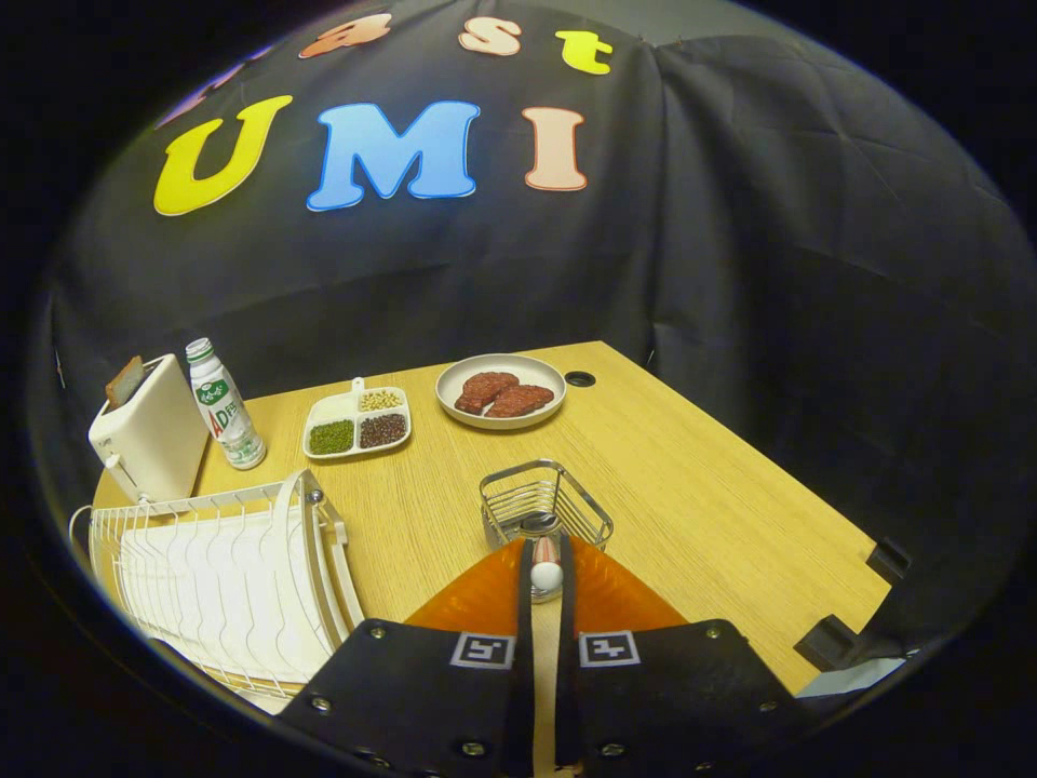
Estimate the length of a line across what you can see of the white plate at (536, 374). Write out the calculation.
Real size: about 19.1 cm
Edge pixels: (436, 391), (565, 391)
Size in pixels = 565 - 436 = 129 px
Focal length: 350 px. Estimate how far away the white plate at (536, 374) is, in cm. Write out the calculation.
Depth = focal length * real size / size in pixels = 350 * 19.1 / 129 = 51.8 cm
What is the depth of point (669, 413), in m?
0.508
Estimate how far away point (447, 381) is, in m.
0.523
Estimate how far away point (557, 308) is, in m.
0.868
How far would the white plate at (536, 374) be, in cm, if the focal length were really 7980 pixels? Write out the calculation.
Depth = focal length * real size / size in pixels = 7980 * 19.1 / 129 = 1181.5 cm
